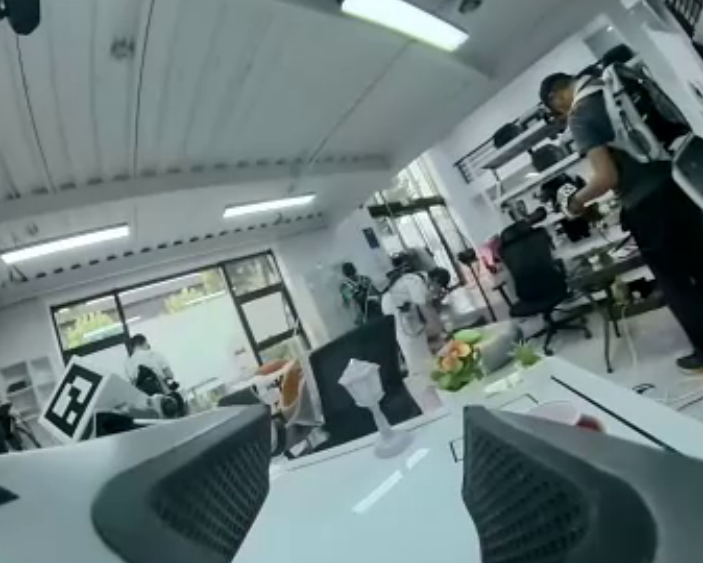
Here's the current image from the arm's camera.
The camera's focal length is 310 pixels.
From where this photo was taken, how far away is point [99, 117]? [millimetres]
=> 1656 mm
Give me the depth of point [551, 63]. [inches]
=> 114.0 in
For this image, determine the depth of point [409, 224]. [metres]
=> 4.620 m
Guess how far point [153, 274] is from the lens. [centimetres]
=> 398.6 cm
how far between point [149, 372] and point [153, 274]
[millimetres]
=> 1629 mm
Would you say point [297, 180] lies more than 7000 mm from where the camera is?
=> nope
